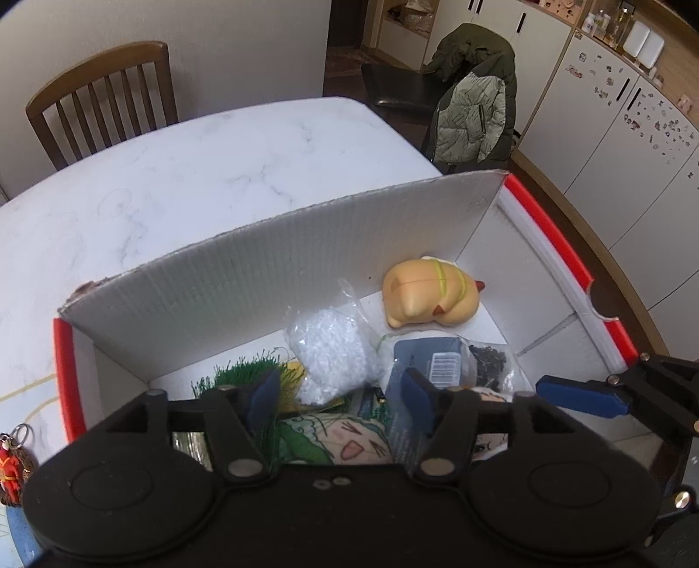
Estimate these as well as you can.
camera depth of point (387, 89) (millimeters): 1072
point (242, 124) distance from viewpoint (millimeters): 353
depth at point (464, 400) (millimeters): 92
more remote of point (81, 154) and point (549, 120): point (549, 120)
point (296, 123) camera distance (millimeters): 363
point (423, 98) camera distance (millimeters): 1080
